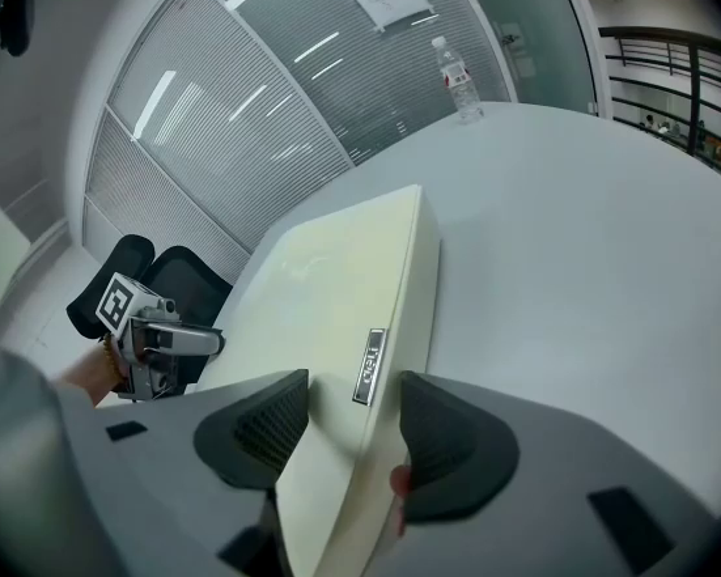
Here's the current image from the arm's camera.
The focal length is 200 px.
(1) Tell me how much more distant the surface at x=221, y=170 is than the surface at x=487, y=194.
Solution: 0.801 meters.
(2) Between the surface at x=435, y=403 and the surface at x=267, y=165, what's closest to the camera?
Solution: The surface at x=435, y=403.
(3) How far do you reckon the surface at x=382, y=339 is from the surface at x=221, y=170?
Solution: 1.521 meters.
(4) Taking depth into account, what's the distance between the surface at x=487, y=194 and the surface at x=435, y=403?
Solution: 0.257 meters.
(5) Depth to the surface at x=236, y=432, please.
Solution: 0.044 meters.
